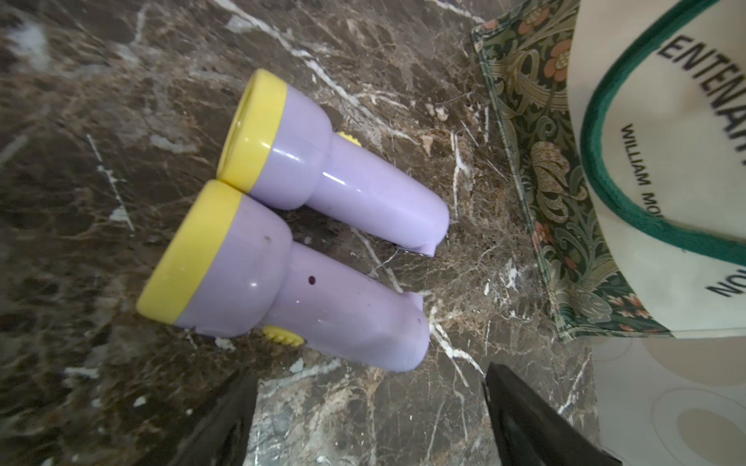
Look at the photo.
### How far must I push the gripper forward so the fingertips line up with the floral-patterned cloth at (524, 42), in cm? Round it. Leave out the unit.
23

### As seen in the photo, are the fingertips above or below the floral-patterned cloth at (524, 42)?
below

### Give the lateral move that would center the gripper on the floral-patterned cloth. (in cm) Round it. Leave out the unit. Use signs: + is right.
15

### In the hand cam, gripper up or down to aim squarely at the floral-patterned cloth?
up

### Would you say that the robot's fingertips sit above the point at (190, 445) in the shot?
yes

